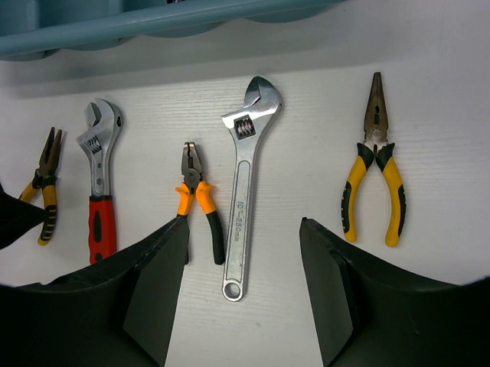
Direction to move the gripper sideways, toward the silver adjustable wrench @ (102, 116): left.
Carrying the silver adjustable wrench @ (102, 116) to the yellow pliers @ (377, 148) means a horizontal move to the right in the frame.
Carrying the yellow pliers @ (377, 148) to the silver spanner @ (247, 124) means a horizontal move to the left in the frame.
